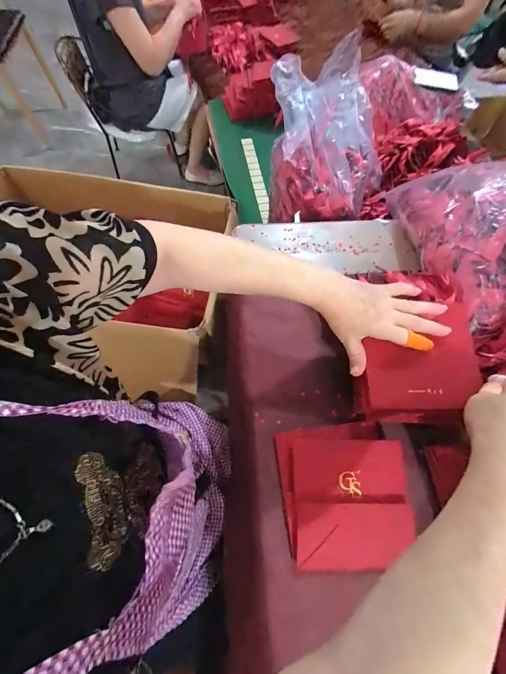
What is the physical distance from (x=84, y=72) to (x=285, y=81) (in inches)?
46.79

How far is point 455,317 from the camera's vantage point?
1.247 ft

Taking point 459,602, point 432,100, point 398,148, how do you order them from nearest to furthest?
point 459,602 < point 398,148 < point 432,100

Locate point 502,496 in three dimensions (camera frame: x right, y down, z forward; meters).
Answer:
(0.204, 0.131, 0.229)

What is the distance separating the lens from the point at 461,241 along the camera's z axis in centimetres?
41.5

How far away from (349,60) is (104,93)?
117.5 centimetres

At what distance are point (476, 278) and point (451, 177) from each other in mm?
191

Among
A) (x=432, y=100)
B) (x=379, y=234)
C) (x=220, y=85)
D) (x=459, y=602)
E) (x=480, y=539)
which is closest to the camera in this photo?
(x=459, y=602)

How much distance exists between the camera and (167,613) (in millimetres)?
407

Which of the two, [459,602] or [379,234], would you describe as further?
[379,234]

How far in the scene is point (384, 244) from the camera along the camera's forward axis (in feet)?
1.709

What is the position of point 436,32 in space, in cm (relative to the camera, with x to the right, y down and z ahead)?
(81.4, -135.2, 124.0)

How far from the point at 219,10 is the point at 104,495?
76.09 inches

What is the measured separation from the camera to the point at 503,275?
391mm

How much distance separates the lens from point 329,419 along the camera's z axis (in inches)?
15.43

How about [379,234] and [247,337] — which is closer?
[247,337]

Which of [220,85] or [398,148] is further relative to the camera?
[220,85]

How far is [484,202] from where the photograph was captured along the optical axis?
420mm

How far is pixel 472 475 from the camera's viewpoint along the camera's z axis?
0.811 feet

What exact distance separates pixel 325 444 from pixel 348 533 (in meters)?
0.097

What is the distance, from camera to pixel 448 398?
343mm

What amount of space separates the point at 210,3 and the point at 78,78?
2.338ft

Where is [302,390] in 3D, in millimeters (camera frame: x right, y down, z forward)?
(73, 78, 409)
